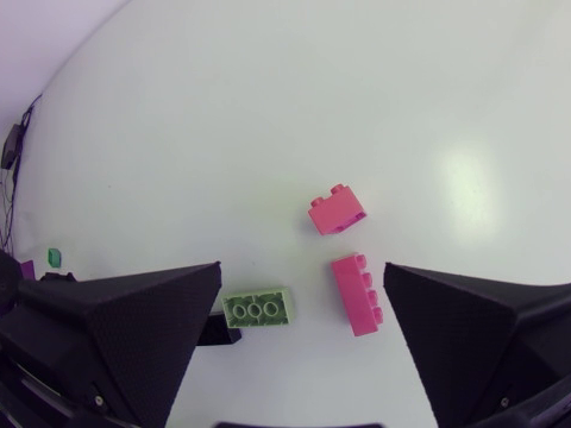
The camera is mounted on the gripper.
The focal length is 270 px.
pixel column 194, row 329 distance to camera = 9.0 cm
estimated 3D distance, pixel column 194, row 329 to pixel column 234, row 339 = 16.9 cm
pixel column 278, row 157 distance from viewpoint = 25.2 cm
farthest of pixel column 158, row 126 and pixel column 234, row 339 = pixel column 158, row 126
